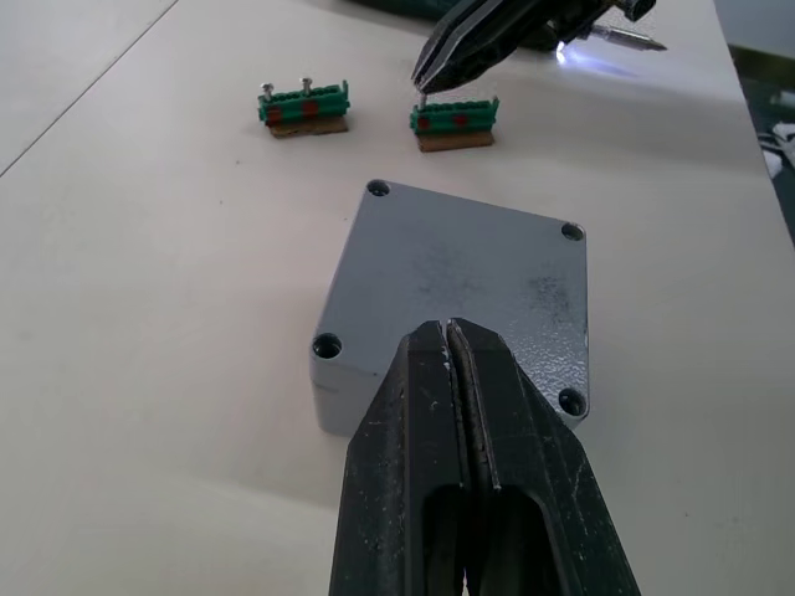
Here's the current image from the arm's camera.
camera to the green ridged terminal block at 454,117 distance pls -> About 24.2 centimetres.
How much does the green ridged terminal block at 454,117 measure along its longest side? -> About 4.4 centimetres.
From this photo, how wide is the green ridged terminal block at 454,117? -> About 1.5 centimetres.
